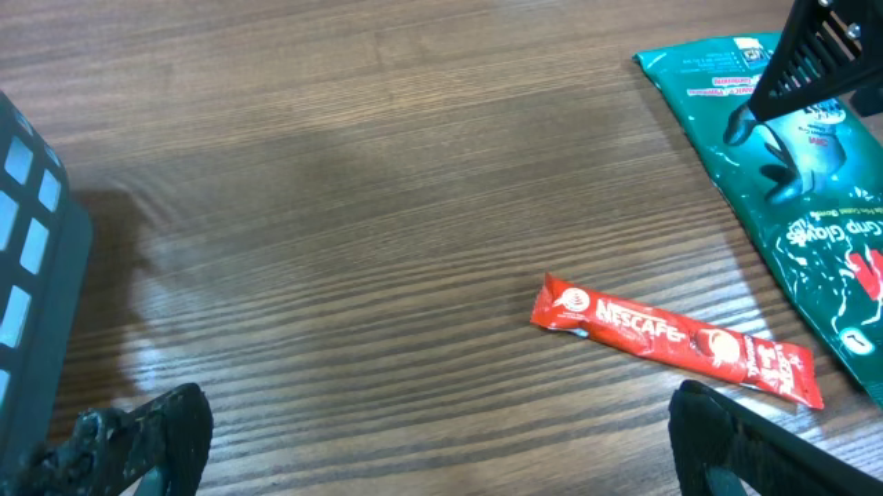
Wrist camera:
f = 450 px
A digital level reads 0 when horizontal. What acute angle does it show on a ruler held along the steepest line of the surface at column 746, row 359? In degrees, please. 5
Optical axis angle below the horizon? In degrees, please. 61
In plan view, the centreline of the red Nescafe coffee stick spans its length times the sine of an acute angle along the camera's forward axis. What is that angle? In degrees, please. 17
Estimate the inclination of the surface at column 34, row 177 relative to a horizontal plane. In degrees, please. 85
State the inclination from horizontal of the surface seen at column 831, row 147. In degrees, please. 6
